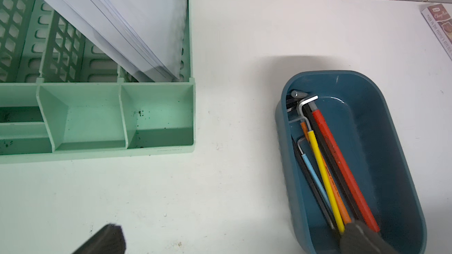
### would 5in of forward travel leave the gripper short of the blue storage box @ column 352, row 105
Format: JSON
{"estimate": true}

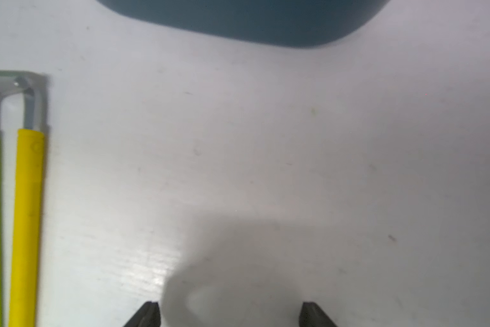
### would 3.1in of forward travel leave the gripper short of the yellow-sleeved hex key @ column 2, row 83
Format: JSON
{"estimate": false}

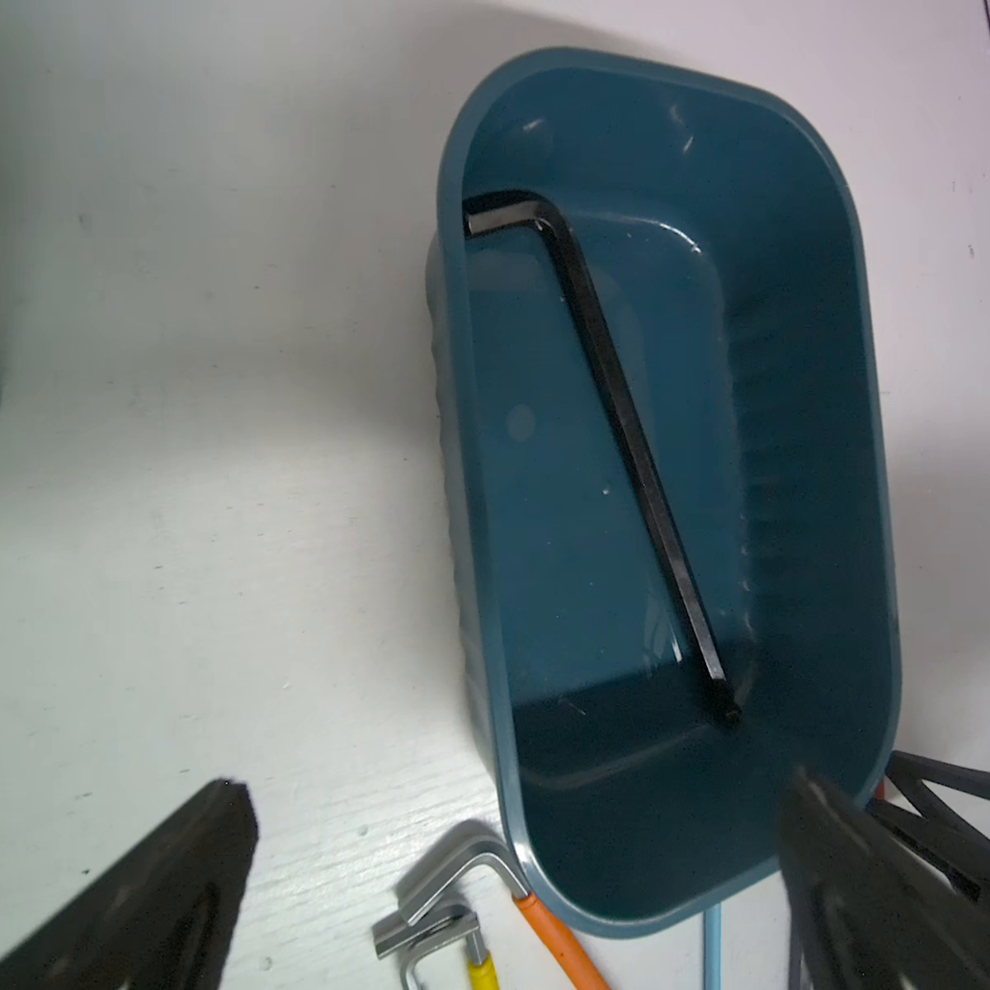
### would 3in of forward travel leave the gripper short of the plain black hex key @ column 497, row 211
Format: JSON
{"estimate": true}

